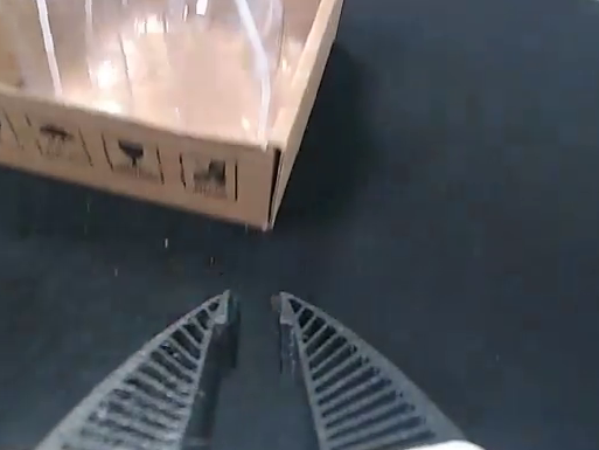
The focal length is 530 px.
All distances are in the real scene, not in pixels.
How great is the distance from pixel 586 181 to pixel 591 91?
6.8cm

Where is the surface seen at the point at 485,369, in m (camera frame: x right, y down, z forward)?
(0.068, 0.053, 0.197)

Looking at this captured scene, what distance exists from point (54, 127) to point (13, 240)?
4.8 cm

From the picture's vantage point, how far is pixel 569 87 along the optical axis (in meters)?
0.291

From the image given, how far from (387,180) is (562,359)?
0.100 meters

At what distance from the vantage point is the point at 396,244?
0.224 m

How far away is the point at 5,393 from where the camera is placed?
7.03 inches

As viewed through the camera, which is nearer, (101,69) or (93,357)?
(93,357)

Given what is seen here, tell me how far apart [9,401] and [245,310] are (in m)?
0.084

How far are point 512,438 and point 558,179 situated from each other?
126 mm

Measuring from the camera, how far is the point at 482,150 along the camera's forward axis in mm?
259

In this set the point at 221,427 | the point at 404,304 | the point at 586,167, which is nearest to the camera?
the point at 221,427

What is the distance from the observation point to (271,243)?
0.219m

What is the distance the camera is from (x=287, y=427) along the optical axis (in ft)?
0.590

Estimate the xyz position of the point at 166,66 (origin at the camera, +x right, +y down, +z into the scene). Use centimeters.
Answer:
(-7.0, -8.3, 27.6)

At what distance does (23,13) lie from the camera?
0.193 meters

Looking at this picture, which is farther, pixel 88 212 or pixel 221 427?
pixel 88 212

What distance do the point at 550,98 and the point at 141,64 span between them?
21.7cm

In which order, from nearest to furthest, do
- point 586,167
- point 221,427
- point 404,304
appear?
point 221,427
point 404,304
point 586,167

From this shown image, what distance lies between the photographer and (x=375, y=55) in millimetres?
293

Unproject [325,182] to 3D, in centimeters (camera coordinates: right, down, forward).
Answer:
(1.2, -1.9, 23.9)

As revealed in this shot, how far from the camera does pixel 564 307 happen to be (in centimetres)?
21.4

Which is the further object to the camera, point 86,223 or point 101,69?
point 101,69
